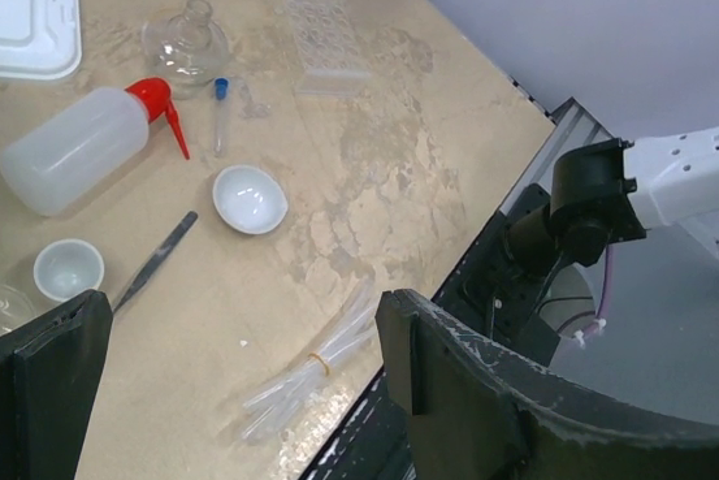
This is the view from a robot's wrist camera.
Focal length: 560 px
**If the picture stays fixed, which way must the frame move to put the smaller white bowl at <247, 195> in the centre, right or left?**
Left.

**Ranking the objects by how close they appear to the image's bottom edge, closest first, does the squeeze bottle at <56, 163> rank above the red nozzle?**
Yes.

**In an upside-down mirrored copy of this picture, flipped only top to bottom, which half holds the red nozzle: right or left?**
Left.

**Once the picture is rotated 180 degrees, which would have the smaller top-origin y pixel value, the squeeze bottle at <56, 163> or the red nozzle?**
The squeeze bottle.

